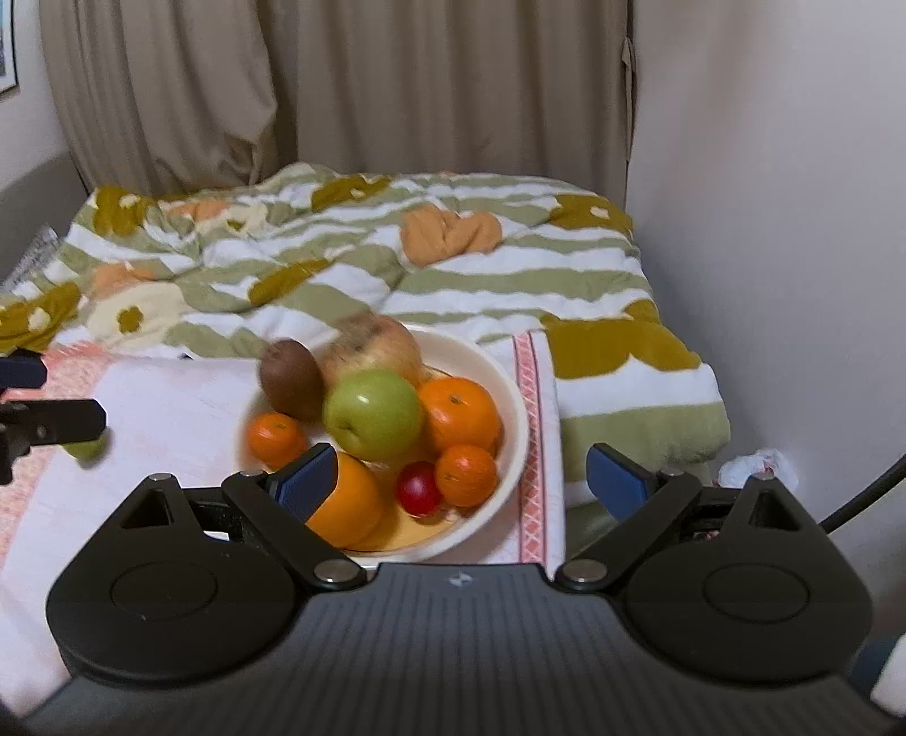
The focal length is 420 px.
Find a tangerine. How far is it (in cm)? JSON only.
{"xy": [467, 469], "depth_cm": 22.3}
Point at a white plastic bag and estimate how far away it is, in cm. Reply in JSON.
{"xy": [734, 474], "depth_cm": 52.7}
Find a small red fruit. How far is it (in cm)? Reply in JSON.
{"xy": [419, 496], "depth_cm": 23.3}
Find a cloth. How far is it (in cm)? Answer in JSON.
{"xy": [174, 415], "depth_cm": 31.0}
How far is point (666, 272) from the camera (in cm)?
95.4
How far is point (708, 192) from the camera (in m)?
0.71
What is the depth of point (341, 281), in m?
0.70
